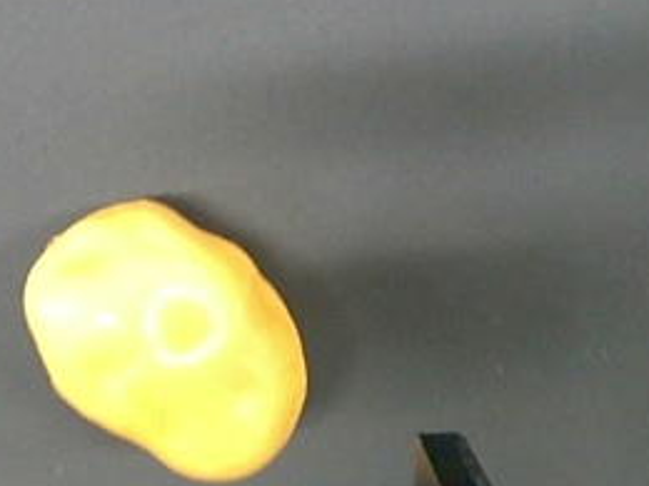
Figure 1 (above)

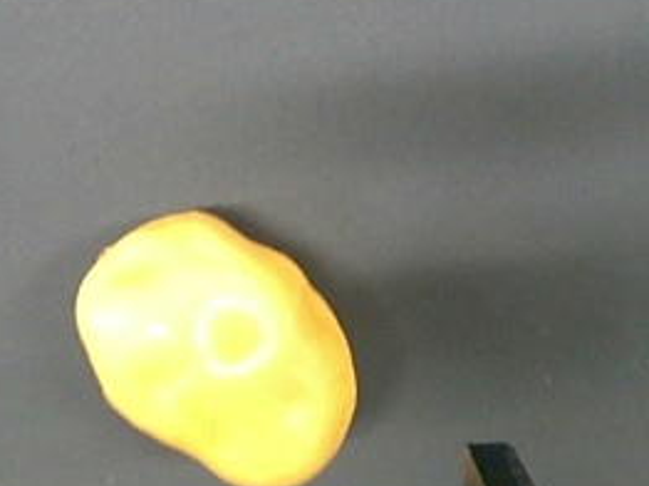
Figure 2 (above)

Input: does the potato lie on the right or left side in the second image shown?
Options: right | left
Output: left
